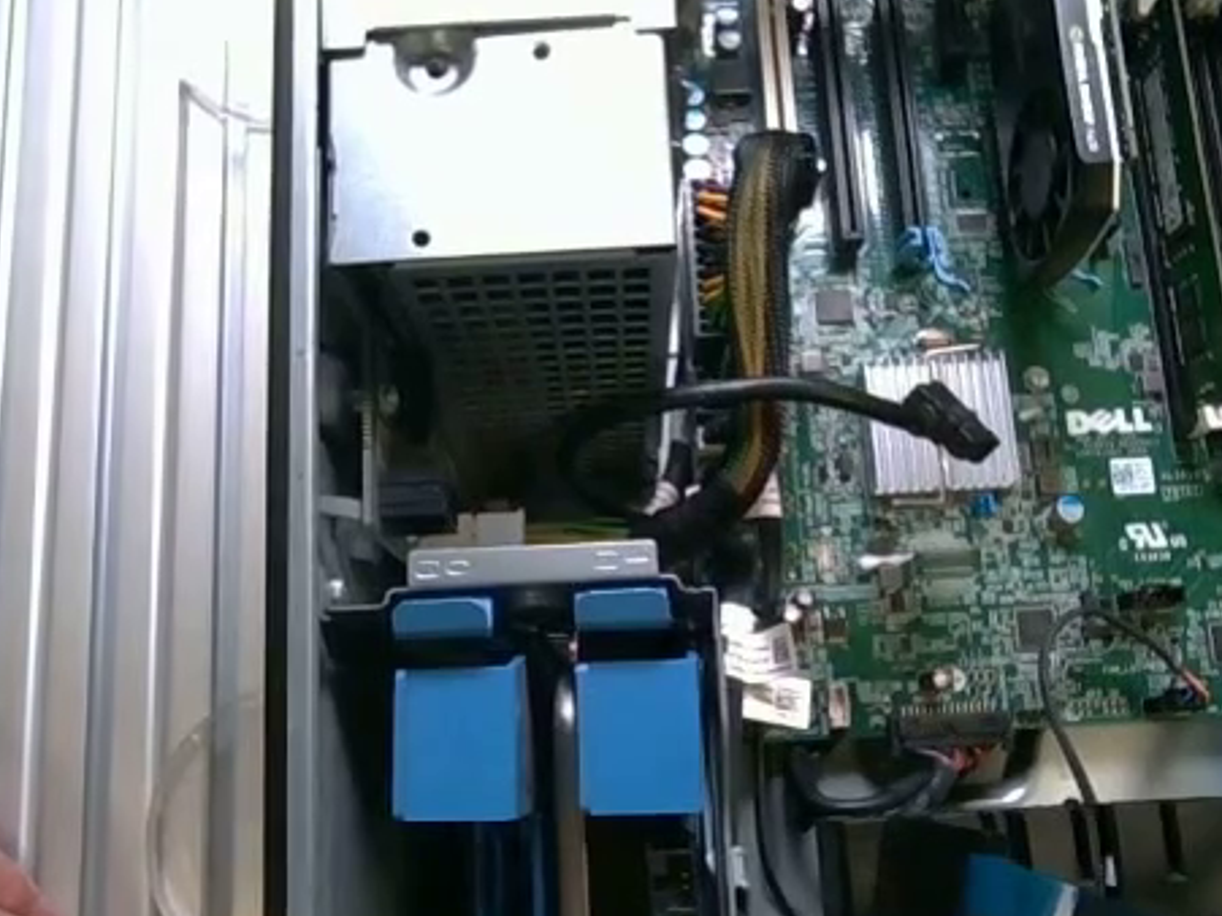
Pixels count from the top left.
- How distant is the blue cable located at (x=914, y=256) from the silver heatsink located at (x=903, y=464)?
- 70 mm
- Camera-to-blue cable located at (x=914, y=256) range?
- 339 mm
